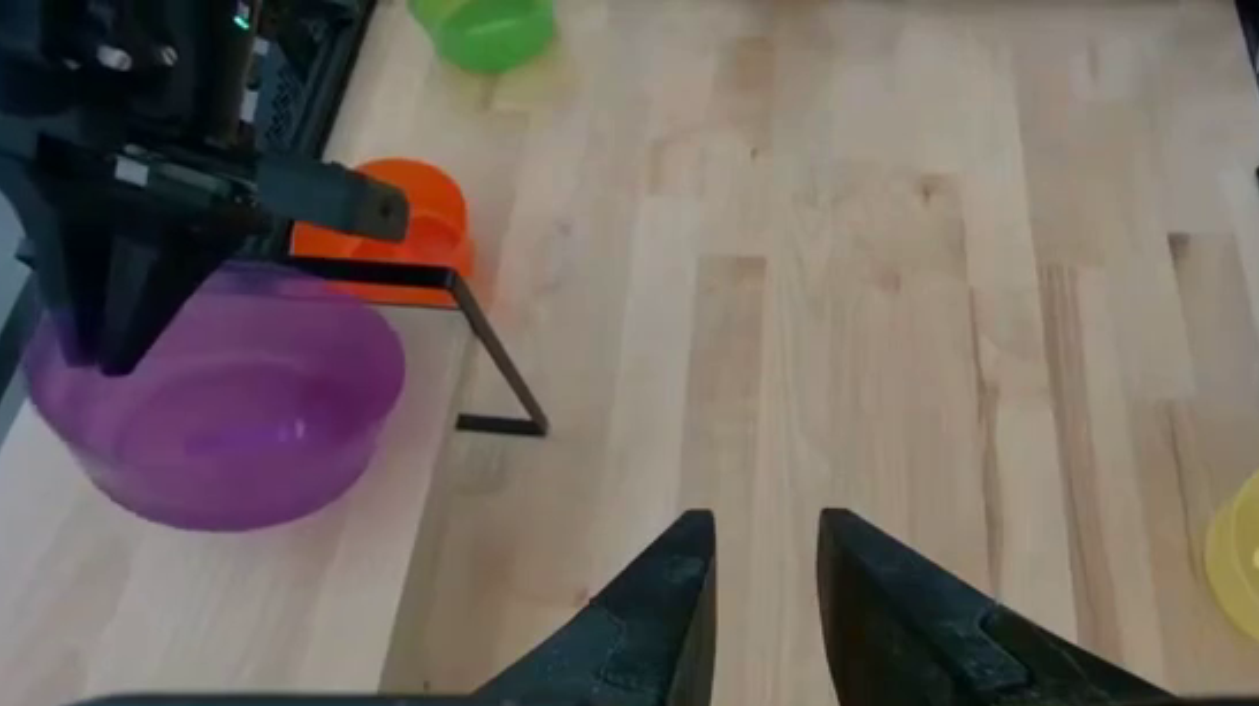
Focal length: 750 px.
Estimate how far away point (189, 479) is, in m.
0.249
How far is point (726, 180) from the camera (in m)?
0.553
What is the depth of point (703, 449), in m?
0.470
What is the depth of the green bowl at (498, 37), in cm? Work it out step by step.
True span ≈ 9.4 cm
Opposite edges: (433, 36), (553, 36)
Span in the image = 553 - 433 = 120 px
Depth = focal length * true span / span in the image = 750 * 9.4 / 120 = 58.8 cm
